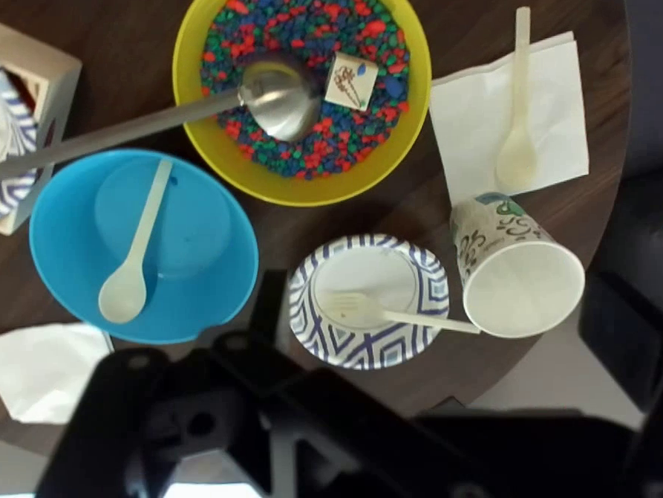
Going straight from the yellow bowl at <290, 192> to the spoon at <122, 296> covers 0.182 m.
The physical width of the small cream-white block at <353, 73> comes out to 0.031 m.
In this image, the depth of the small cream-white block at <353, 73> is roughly 0.369 m.
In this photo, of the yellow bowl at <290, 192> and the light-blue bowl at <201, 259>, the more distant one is the light-blue bowl.
